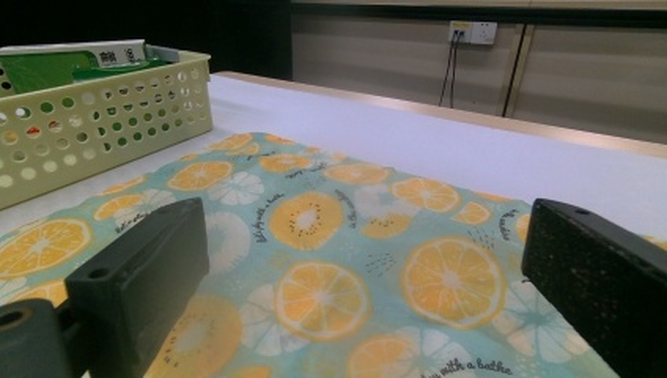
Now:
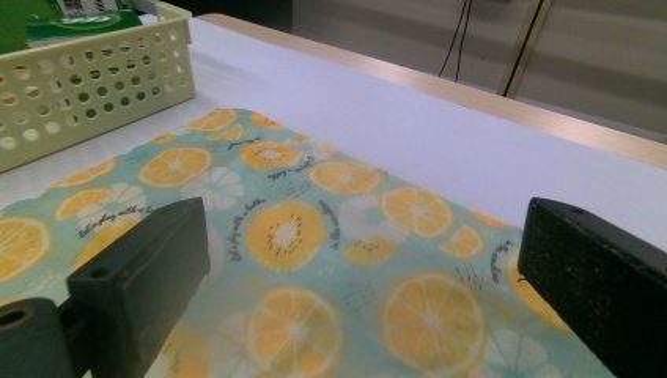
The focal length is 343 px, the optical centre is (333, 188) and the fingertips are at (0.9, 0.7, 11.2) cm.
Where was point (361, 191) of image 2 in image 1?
[372, 181]
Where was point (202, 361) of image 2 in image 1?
[235, 326]
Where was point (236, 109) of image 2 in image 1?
[251, 133]
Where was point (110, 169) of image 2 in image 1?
[141, 181]
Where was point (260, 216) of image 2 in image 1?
[281, 207]
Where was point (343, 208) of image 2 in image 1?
[357, 194]
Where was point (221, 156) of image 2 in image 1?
[241, 165]
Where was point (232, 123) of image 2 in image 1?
[248, 142]
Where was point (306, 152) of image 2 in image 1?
[318, 159]
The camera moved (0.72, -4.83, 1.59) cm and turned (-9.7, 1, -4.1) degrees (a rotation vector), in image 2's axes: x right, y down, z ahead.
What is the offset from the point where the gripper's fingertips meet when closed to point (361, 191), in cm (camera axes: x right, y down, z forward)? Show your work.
Same point in image 1: (372, 181)
Lens distortion: small
With the camera's turn undone = (372, 181) rotated by (9.7, -1, 4.1) degrees = (369, 125)
Disparity in y = 125 - 191 = -66 px
Pixels from centre = 125 - 188 = -63 px
Depth = (focal length * move down - pixels from centre * move ahead) / disparity = (343 * (-4.83) - (-63) * 1.59) / (-66) = (-1656.69 - (-100.17)) / (-66) = -1556.52 / (-66) = 23.6 cm
Right of the camera = (x - centre x) * depth / focal length = (361 - 333) * 23.6 / 343 = 1.9 cm
Down from the camera = (y - centre y) * depth / focal length = (191 - 188) * 23.6 / 343 = 0.2 cm
Offset = (right, down, depth) - fingertips = (1.9, 0.2, 23.6) - (0.9, 0.7, 11.2) = (1.0, -0.5, 12.4) cm
Between the fingers? no
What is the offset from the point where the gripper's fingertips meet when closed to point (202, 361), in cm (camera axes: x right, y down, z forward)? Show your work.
Same point in image 1: (235, 326)
Lens distortion: small
With the camera's turn undone = (235, 326) rotated by (9.7, -1, 4.1) degrees = (226, 256)
Disparity in y = 256 - 361 = -105 px
Pixels from centre = 256 - 188 = 68 px
Depth = (focal length * move down - pixels from centre * move ahead) / disparity = (343 * (-4.83) - 68 * 1.59) / (-105) = (-1656.69 - 108.12) / (-105) = -1764.81 / (-105) = 16.8 cm
Right of the camera = (x - centre x) * depth / focal length = (202 - 333) * 16.8 / 343 = -6.4 cm
Down from the camera = (y - centre y) * depth / focal length = (361 - 188) * 16.8 / 343 = 8.5 cm
Offset = (right, down, depth) - fingertips = (-6.4, 8.5, 16.8) - (0.9, 0.7, 11.2) = (-7.3, 7.8, 5.6) cm
Between the fingers? no
